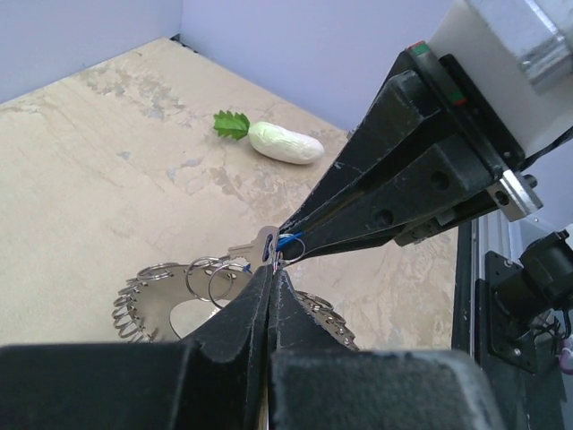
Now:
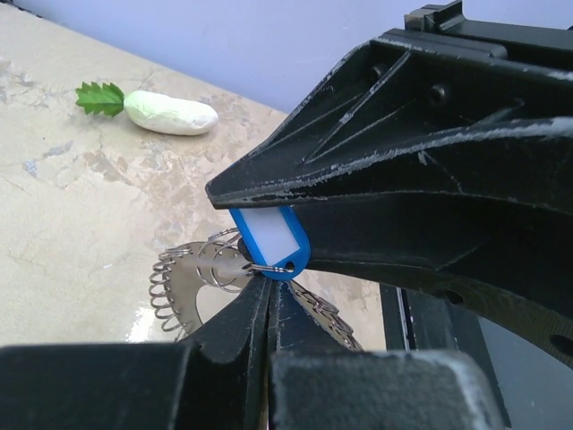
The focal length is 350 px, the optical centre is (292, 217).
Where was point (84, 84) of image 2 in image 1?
[221, 112]
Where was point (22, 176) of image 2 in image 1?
[165, 180]
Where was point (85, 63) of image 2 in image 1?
[223, 92]
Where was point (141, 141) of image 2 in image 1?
[256, 164]
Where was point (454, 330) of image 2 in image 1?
[528, 405]
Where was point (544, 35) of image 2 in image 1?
moved
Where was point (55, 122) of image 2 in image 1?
[193, 139]
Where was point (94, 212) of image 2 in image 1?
[210, 218]
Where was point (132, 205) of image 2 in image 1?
[240, 217]
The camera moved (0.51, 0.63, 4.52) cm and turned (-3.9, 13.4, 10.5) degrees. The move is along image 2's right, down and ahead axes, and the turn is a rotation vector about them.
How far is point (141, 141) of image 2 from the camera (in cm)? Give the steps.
In image 1: (256, 164)
Lens distortion: small
Without the rotation = (256, 164) rotated by (3.9, -13.4, -10.5) degrees = (157, 151)
Disparity in x = 157 − 141 = 16 px
Pixels from centre = 157 − 292 = -135 px
Depth = (focal length × move right − pixels from centre × move ahead) ÷ disparity = (350 × 0.51 − (-135) × 4.52) ÷ 16 = (178.5 − (-610.2)) ÷ 16 = 788.7 ÷ 16 = 49.3 cm
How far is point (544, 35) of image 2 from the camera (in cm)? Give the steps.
In image 1: it moved, so can't triangulate
Estimated depth ≈ 9.2 cm
